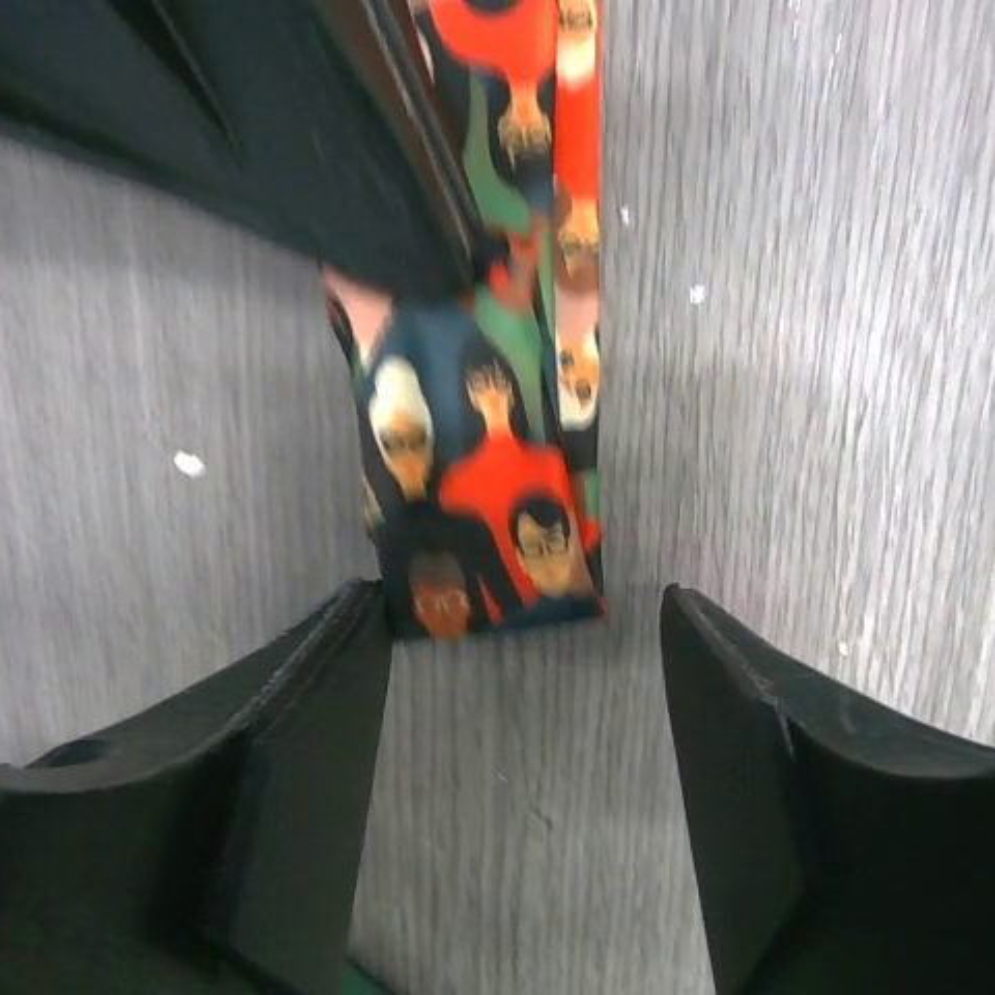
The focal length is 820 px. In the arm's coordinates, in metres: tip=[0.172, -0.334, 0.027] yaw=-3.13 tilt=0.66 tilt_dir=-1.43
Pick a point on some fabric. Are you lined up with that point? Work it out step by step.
Fabric: pixel (479, 388)
Spot straight below the gripper: (524, 601)
Gap right in the picture ≈ -0.007 m
Gap up in the picture ≈ 0.040 m
Picture right, in the arm's axes = (cos(yaw), sin(yaw)) = (cos(-3.13), sin(-3.13)) = (-1.000, -0.012)
Picture up, in the arm's axes = (-sin(yaw), cos(yaw)) = (0.012, -1.000)
Move = gap right × picture right + gap up × picture up = -0.007 × (-1.000, -0.012) + 0.040 × (0.012, -1.000) = (0.007, -0.040) m
Target = tip + move = (0.172, -0.334) + (0.007, -0.040) = (0.179, -0.374) m
Distance to move = √(0.007² + (-0.040)²) = 0.041 m
Lined up (within 0.02 m)? 0.041 ≥ 0.02, so no
